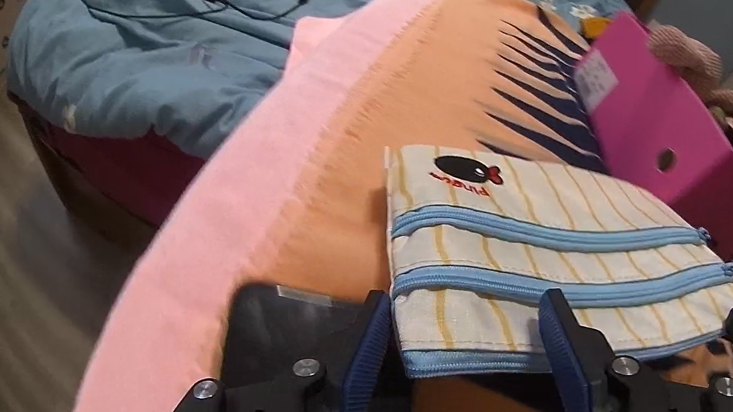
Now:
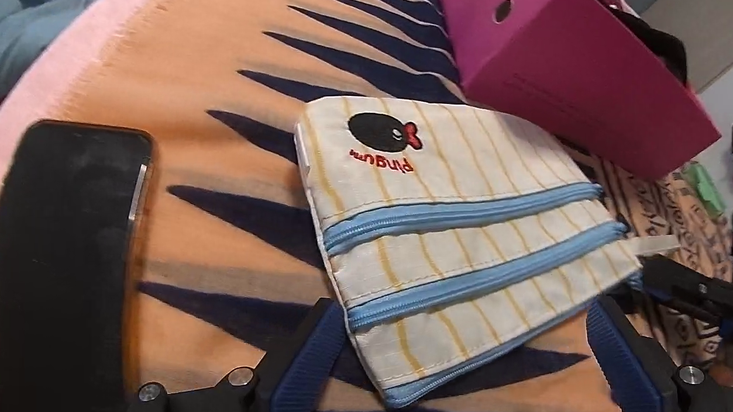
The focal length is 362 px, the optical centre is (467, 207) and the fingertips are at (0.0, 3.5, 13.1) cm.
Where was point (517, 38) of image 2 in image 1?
[683, 197]
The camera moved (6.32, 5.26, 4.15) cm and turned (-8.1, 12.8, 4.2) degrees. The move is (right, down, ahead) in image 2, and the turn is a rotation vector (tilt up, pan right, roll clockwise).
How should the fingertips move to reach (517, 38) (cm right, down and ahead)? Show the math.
Match in image 1: (683, 197)
Lens distortion: too large to triangulate
Depth: about 20.2 cm
Right of the camera: about 3.0 cm
Down from the camera: about -10.3 cm
Offset = (right, down, depth) - fingertips = (3.0, -10.3, 20.2) - (0.0, 3.5, 13.1) = (3.0, -13.8, 7.1) cm
Is that point where the fingertips would close? no
